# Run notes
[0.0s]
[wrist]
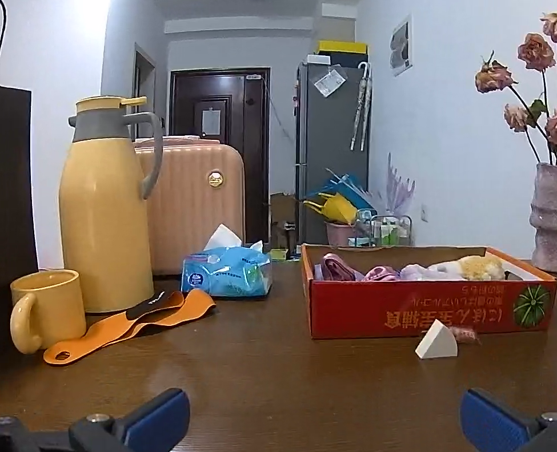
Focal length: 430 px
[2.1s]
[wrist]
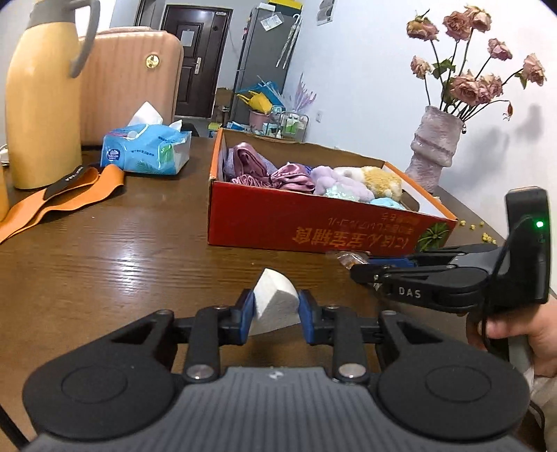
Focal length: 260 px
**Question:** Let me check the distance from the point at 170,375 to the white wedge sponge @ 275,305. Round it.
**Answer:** About 0.1 meters.

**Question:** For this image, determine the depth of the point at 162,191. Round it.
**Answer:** About 0.3 meters.

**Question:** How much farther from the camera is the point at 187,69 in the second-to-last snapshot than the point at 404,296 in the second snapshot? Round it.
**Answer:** 4.6 meters.

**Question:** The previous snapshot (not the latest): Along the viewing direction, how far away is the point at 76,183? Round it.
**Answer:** About 0.6 meters.

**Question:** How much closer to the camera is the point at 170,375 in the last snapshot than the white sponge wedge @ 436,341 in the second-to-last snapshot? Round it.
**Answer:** 0.4 meters.

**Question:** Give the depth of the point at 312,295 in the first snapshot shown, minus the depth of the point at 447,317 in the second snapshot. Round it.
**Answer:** 0.2 meters.

